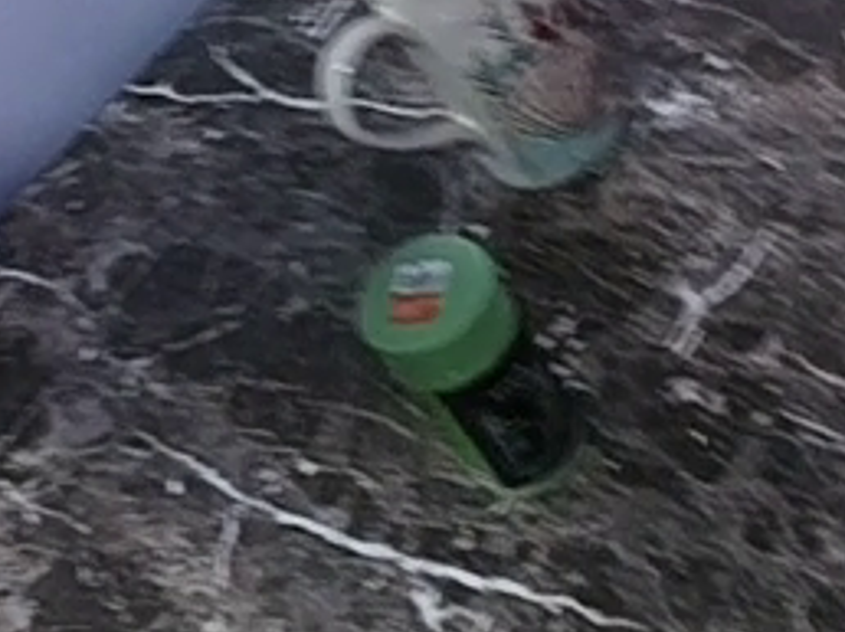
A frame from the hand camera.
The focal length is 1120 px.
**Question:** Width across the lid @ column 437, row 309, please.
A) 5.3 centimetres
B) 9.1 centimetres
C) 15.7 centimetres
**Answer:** A)

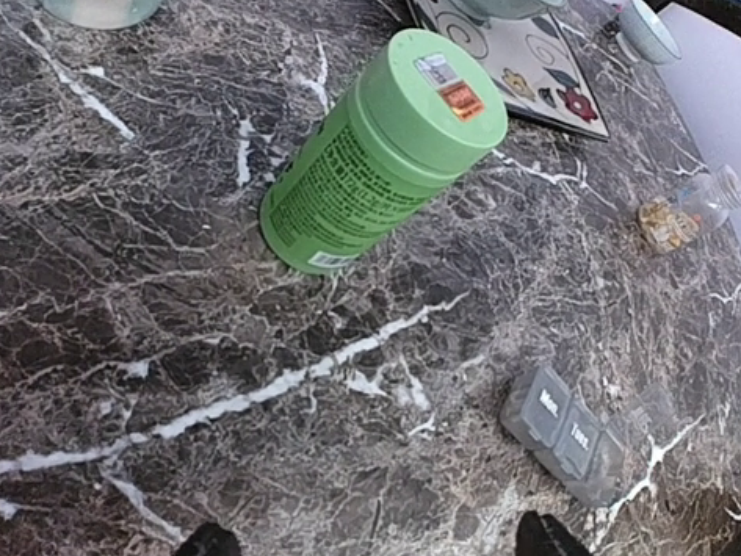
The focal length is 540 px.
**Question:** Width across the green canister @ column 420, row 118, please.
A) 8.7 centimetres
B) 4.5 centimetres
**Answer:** B)

